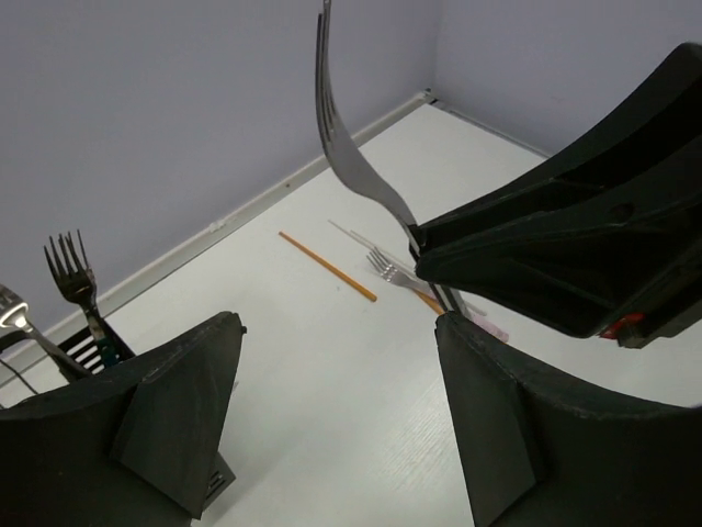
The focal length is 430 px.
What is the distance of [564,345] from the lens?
537mm

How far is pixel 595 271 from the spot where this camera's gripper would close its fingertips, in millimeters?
102

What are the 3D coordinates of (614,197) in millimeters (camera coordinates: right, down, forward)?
(90, -25, 146)

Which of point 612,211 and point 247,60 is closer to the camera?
point 612,211

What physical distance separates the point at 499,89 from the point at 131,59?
64.0 centimetres

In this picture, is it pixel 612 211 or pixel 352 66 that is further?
pixel 352 66

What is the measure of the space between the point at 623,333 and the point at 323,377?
38.1cm

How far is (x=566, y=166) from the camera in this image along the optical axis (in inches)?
6.48

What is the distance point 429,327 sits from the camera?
552mm

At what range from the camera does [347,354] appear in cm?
53.0

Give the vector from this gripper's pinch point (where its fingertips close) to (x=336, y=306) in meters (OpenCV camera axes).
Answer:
(-0.018, 0.033, 0.422)

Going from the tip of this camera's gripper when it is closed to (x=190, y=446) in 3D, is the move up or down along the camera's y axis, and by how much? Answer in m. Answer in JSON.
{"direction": "down", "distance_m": 0.027}

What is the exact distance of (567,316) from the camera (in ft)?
0.597

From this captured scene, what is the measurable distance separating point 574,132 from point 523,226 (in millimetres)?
719

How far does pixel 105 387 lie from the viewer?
82mm

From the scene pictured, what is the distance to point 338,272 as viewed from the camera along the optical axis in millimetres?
605

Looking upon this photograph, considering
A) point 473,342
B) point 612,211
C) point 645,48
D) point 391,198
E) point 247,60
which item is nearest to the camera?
point 473,342

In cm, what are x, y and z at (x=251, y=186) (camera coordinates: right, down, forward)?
(-16.6, -13.5, 69.7)

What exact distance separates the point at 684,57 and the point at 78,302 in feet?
1.361

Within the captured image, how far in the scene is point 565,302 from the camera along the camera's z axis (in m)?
0.182

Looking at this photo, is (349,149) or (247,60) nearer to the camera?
(349,149)

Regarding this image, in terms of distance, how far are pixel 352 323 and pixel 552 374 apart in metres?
0.474

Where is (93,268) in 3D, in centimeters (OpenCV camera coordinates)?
(-34.6, -0.2, 56.5)

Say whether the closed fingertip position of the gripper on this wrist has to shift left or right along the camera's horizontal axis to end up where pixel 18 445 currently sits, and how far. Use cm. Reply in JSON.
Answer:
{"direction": "left", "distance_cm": 3.6}

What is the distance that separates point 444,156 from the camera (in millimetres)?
766

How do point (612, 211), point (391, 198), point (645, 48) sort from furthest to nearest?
point (645, 48) > point (391, 198) > point (612, 211)

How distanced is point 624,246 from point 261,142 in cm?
59.2
